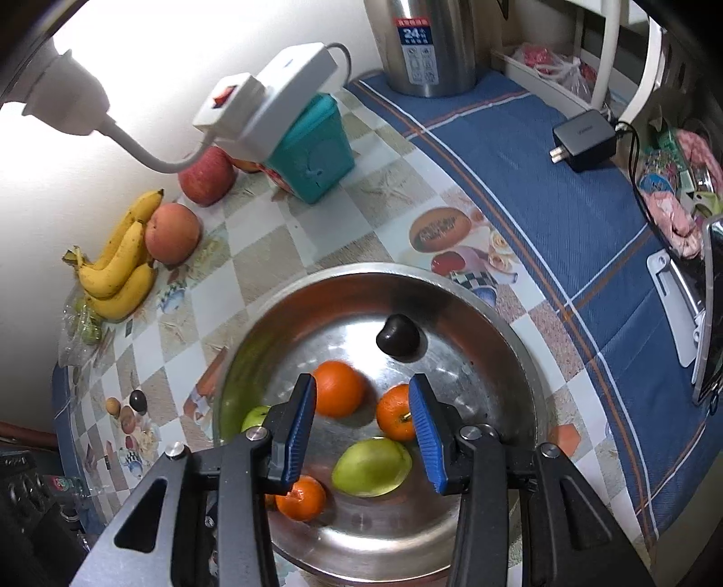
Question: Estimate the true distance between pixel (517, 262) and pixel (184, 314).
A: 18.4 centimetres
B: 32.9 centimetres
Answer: B: 32.9 centimetres

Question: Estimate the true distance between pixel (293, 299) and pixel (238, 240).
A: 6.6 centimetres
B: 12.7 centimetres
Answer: B: 12.7 centimetres

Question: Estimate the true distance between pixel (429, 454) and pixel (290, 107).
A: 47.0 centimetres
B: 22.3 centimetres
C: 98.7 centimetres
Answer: B: 22.3 centimetres

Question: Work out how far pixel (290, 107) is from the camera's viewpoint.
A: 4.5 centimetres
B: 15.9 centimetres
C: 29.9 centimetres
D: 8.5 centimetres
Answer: B: 15.9 centimetres

